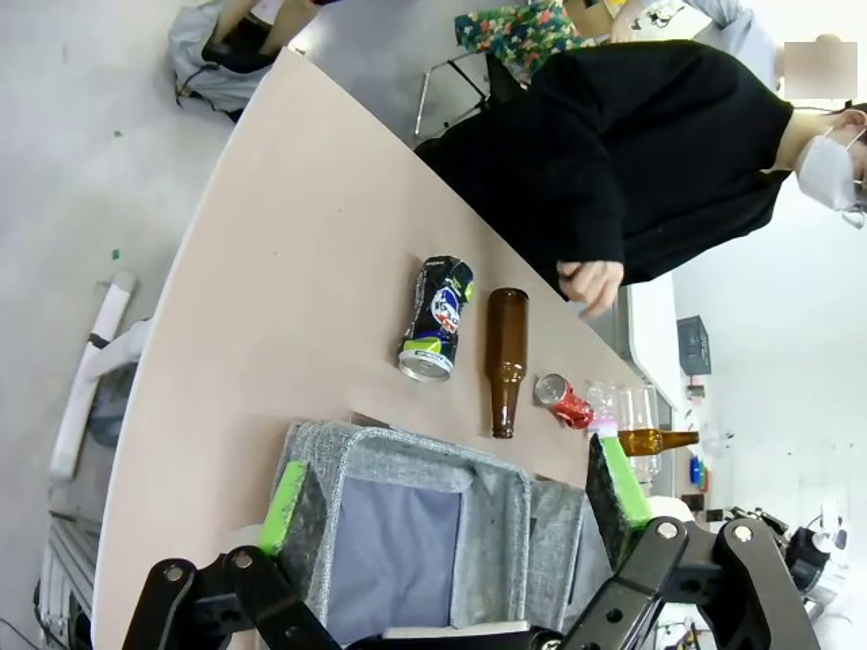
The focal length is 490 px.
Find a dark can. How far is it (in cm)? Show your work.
Position in the image: (436, 318)
Opposite edges: (420, 379), (452, 256)
Apparent size = sqrt((452 - 420)**2 + (379 - 256)**2) = 127 px
Actual size ~ 13.7 cm
Distance from the camera = focal length * actual size / apparent size = 490 * 13.7 / 127 = 52.9 cm
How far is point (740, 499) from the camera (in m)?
2.784
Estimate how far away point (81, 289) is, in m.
0.879
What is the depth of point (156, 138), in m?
1.057
